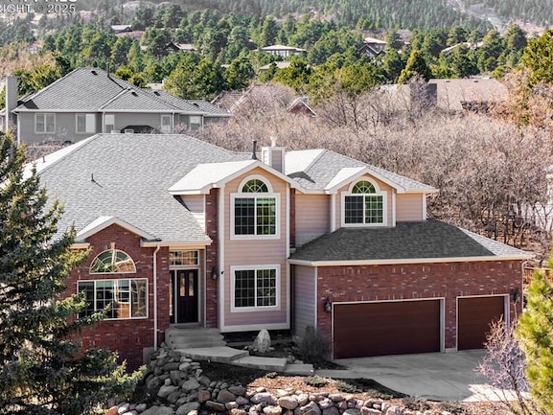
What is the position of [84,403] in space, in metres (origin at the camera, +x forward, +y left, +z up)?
(19.17, 3.62, -3.72)

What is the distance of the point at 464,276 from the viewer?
102 ft

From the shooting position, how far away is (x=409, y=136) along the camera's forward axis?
49.6 metres

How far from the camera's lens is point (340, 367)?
93.0 ft

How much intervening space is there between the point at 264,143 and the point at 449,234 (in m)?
25.9

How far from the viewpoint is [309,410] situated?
965 inches

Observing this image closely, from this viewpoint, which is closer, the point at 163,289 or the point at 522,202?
the point at 163,289

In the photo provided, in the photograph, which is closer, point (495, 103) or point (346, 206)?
point (346, 206)

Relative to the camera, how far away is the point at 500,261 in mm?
31550

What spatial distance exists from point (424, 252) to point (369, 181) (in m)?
2.85

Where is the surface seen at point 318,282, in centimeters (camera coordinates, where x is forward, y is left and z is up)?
(2934, -122, -216)

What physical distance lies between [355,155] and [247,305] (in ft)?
65.9

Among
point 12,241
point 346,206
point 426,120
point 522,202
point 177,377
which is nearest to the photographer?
point 12,241

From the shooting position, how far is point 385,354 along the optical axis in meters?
30.4

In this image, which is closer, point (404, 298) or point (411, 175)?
point (404, 298)

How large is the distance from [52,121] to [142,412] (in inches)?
1573

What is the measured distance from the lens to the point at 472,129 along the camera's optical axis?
167ft

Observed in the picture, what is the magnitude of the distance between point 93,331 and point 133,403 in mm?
2667

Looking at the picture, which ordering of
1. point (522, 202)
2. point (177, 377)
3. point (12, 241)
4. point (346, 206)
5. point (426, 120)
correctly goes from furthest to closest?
point (426, 120), point (522, 202), point (346, 206), point (177, 377), point (12, 241)

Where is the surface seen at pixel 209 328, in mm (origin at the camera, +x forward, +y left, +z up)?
(29613, 1957, -3522)

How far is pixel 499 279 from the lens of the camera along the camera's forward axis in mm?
31564

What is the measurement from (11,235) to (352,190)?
48.7 feet

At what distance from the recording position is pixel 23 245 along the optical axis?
18.6 meters
